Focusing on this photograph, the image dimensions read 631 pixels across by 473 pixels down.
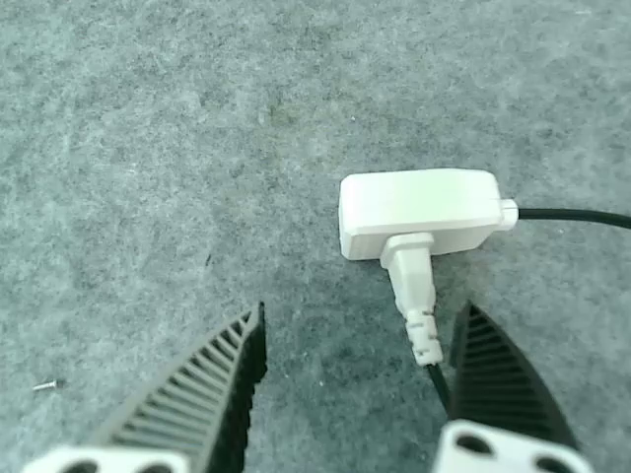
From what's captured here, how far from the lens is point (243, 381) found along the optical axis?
100 mm

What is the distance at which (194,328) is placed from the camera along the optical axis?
0.155 meters

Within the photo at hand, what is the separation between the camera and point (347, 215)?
13.2 centimetres

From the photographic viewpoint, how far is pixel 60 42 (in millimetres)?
193

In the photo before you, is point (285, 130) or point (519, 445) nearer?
point (519, 445)

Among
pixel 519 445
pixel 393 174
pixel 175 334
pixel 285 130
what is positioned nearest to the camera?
pixel 519 445

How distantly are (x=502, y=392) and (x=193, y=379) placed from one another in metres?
0.064

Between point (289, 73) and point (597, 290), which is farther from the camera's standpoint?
point (289, 73)

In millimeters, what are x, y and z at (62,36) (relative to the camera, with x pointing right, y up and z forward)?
(-109, 87, 194)

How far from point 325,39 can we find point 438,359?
0.135 meters

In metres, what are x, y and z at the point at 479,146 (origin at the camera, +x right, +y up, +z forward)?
(0.063, 0.035, 0.170)

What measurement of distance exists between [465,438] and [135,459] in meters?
0.055

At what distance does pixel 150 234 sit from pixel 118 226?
13 millimetres

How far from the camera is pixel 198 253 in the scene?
16.2 centimetres

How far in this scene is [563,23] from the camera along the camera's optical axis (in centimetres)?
18.3

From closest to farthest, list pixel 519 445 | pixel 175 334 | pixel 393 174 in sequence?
pixel 519 445 < pixel 393 174 < pixel 175 334

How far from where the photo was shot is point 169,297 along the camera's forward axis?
158 mm

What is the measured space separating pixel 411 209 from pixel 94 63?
0.492ft

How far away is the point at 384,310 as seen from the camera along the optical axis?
0.153 metres

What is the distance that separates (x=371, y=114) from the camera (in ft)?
0.577

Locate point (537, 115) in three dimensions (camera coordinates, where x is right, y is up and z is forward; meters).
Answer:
(0.086, 0.047, 0.172)

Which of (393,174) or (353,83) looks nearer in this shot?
(393,174)
